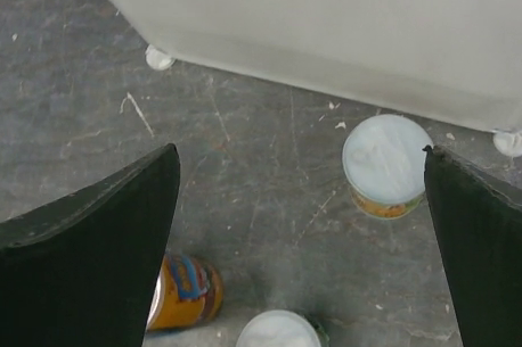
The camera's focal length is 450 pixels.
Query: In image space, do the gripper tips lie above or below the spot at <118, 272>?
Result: above
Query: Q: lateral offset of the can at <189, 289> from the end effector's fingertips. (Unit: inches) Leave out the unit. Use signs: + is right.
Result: -3.5
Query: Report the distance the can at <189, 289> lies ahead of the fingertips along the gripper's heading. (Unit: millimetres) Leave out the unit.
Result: 28
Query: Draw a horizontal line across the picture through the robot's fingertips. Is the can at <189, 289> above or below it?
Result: below
